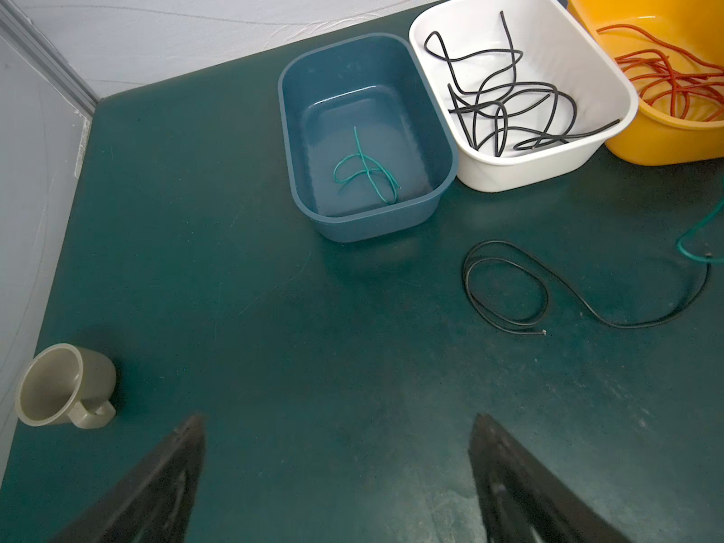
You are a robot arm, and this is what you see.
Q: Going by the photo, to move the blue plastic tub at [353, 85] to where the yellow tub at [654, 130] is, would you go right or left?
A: right
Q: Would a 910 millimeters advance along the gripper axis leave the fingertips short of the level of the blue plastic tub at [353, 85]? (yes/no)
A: no
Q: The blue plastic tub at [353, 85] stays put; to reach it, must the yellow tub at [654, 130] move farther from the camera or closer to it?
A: farther
